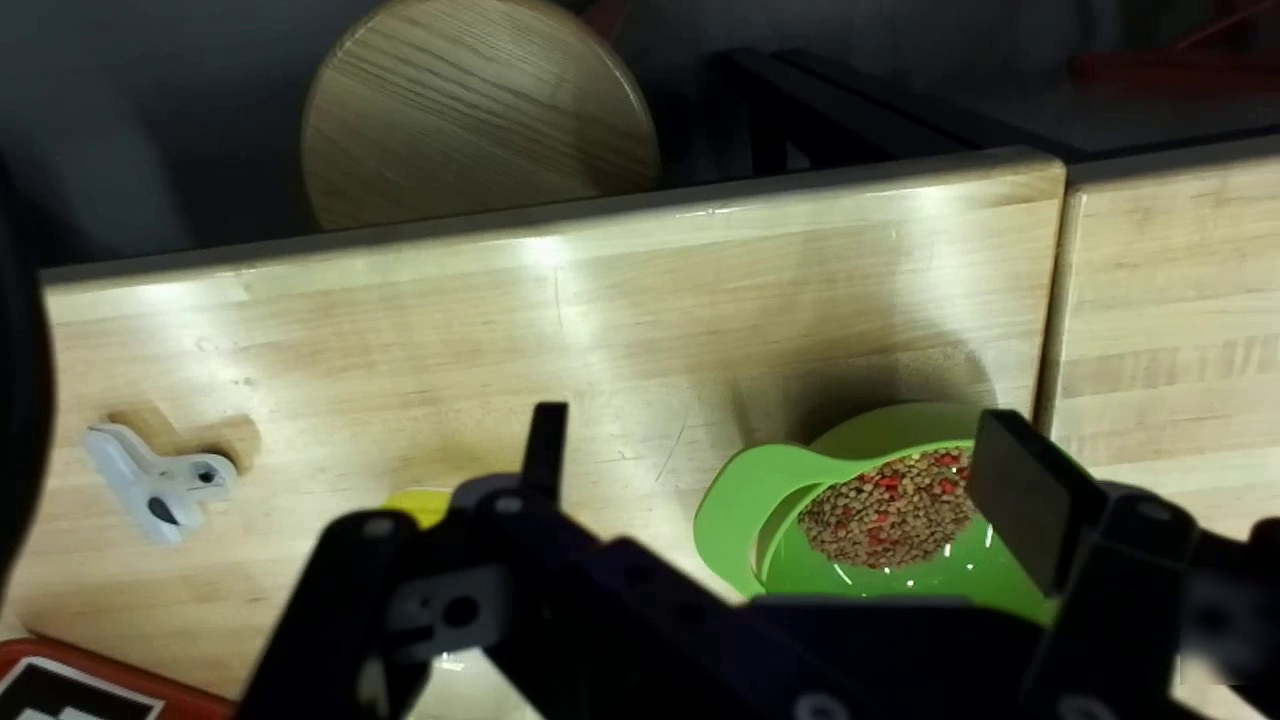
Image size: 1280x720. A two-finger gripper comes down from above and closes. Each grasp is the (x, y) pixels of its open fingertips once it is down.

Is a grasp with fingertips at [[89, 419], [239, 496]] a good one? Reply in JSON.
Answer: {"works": true}

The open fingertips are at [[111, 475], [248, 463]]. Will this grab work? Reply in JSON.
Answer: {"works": true}

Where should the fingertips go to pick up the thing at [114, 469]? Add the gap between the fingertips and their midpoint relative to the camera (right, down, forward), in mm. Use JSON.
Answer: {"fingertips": [[100, 408], [212, 518]], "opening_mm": 90, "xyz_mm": [-286, 63, 435]}

